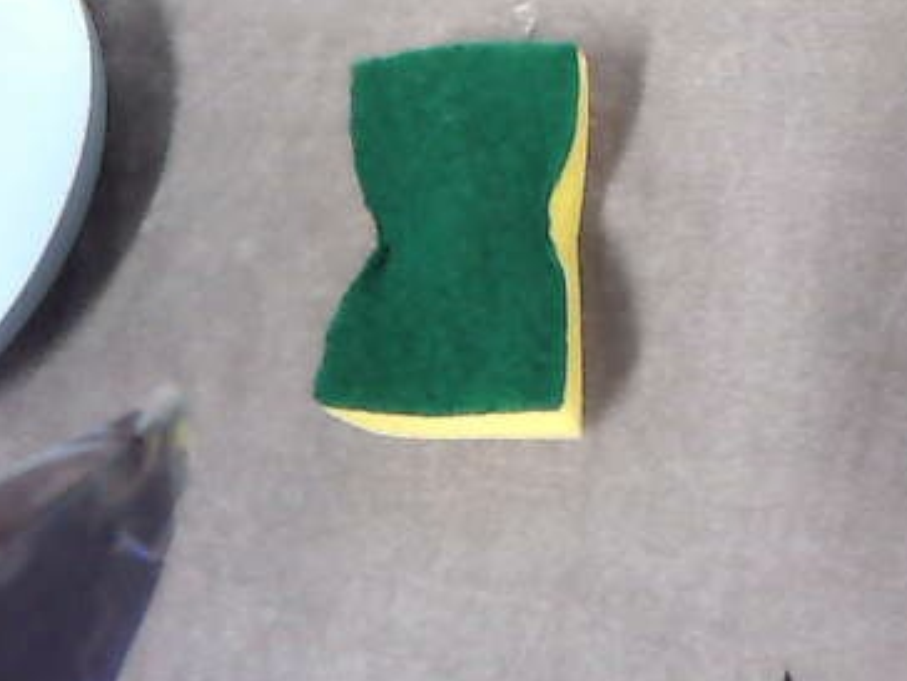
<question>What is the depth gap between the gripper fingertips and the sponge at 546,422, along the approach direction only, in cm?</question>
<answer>about 12.1 cm</answer>
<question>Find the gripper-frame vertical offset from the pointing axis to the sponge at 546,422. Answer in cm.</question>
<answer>down: 7.5 cm</answer>
